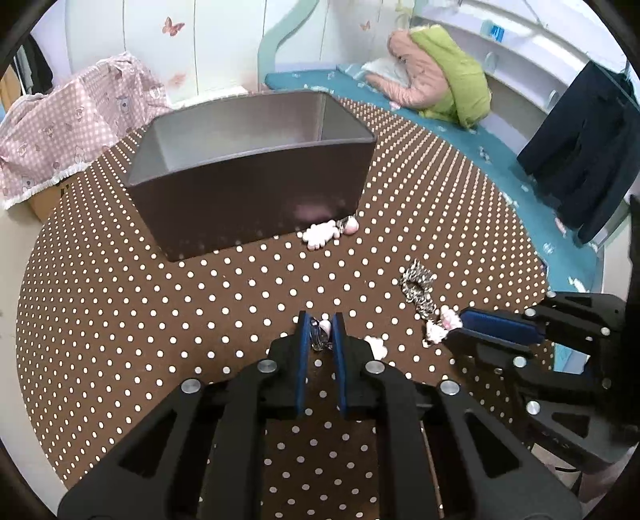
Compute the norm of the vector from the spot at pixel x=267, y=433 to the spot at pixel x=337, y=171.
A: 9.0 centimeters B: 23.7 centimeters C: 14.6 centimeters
C: 14.6 centimeters
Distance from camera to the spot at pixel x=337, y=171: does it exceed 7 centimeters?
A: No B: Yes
B: Yes
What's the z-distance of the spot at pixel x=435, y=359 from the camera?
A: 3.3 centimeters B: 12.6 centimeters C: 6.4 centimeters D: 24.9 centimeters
B: 12.6 centimeters
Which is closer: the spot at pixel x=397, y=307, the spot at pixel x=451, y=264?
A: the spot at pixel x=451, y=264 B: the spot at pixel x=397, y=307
B: the spot at pixel x=397, y=307
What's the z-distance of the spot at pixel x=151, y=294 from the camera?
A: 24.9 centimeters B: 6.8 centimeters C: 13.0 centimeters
C: 13.0 centimeters
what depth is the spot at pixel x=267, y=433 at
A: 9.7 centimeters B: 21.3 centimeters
A: 9.7 centimeters
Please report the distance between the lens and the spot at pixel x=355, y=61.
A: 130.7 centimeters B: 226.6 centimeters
A: 130.7 centimeters
